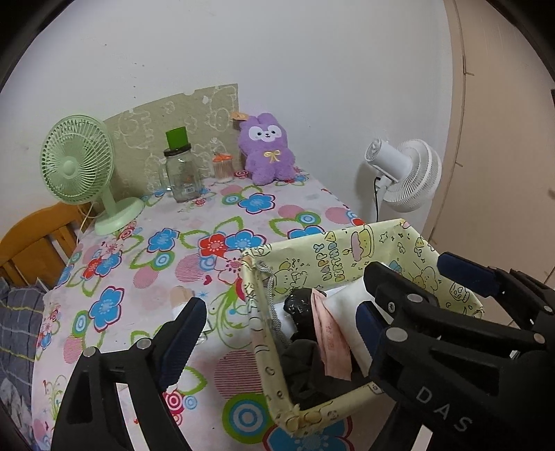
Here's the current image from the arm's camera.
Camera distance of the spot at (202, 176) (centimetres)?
61.8 centimetres
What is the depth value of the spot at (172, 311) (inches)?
9.8 inches
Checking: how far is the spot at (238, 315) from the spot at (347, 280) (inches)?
5.6 inches
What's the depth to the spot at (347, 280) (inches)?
10.0 inches
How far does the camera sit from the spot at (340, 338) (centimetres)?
16.8 centimetres
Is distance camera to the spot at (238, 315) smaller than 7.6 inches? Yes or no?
no
